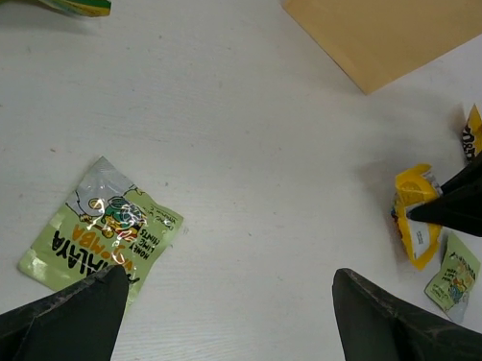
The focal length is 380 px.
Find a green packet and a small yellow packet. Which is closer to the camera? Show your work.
Green packet: at (108, 224), depth ≈ 30.9 cm
Small yellow packet: at (418, 186), depth ≈ 41.8 cm
Compare the depths: 30.9 < 41.8
Closer to the camera: green packet
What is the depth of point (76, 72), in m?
0.311
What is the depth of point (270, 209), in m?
0.390
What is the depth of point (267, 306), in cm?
37.8
